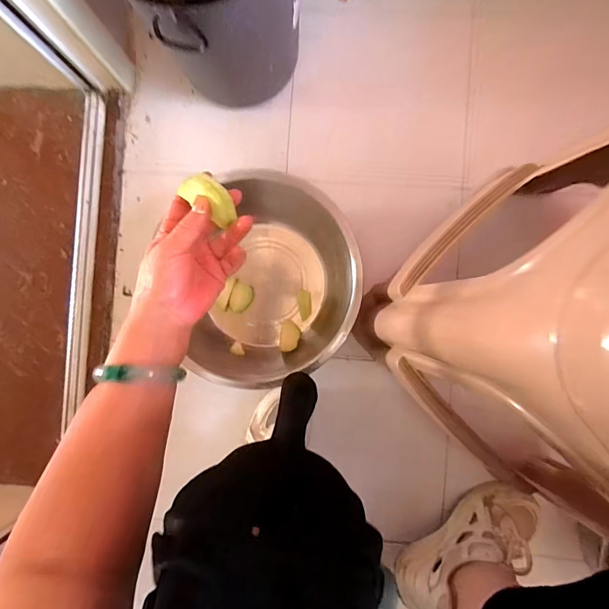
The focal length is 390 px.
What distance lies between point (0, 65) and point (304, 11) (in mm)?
602

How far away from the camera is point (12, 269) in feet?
2.207

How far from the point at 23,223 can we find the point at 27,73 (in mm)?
357

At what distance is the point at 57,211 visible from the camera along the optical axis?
0.686 m

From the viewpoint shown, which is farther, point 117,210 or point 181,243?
point 117,210

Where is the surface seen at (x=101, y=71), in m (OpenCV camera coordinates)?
(-0.328, -0.377, 0.626)

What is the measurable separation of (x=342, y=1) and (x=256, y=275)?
0.521 meters

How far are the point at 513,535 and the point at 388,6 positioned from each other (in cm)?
88.4

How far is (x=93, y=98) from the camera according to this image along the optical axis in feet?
2.230

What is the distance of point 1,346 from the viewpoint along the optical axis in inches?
26.93

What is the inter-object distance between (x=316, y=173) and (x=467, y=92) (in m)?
0.287

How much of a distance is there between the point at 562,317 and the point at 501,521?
20.26 inches

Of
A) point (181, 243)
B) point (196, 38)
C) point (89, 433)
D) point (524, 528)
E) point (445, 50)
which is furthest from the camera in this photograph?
point (445, 50)

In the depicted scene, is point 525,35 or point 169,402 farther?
point 525,35

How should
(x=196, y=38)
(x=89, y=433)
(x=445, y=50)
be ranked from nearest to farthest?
(x=89, y=433), (x=196, y=38), (x=445, y=50)

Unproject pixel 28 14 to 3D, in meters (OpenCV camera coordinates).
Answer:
(-0.349, -0.367, 0.489)

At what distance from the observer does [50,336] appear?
69.5 cm

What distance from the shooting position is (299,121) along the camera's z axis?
2.205 ft

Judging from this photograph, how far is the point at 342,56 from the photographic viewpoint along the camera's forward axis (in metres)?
0.660

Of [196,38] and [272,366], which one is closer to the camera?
[196,38]

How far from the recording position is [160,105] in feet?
2.271

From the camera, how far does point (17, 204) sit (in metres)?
0.679

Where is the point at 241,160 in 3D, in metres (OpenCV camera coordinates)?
(-0.114, -0.258, 0.693)
